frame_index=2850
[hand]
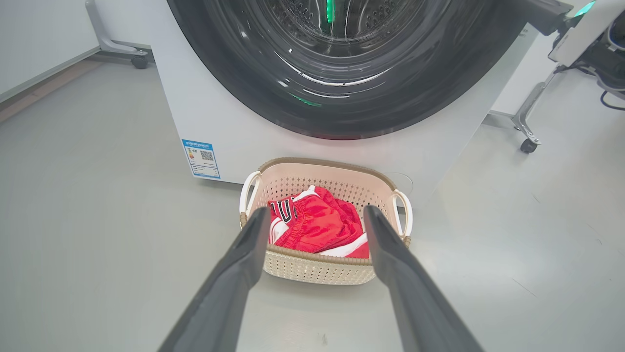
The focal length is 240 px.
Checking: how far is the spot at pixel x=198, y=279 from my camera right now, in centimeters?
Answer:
In this image, the depth of the spot at pixel x=198, y=279 is roughly 41 centimetres.
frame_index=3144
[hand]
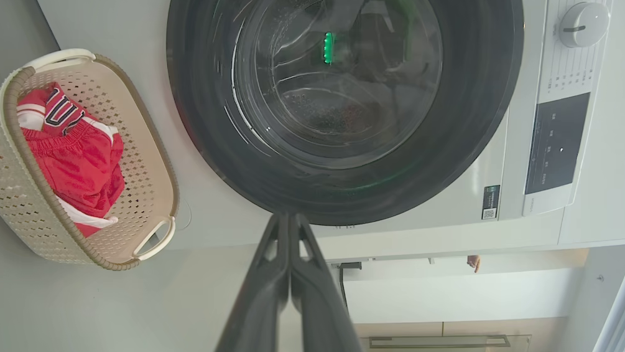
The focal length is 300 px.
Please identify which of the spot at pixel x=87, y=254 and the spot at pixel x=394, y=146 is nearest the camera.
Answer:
In this photo, of the spot at pixel x=87, y=254 and the spot at pixel x=394, y=146, the one closer to the camera is the spot at pixel x=87, y=254.
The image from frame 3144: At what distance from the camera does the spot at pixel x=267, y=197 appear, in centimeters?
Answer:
The z-distance from the camera to the spot at pixel x=267, y=197 is 50 centimetres.
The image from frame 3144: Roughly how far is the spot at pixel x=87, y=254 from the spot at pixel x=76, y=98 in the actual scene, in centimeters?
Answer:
Taking depth into account, the spot at pixel x=87, y=254 and the spot at pixel x=76, y=98 are 23 centimetres apart.
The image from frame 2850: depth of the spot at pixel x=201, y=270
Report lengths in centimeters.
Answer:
Seen from the camera, the spot at pixel x=201, y=270 lies at a depth of 42 centimetres.
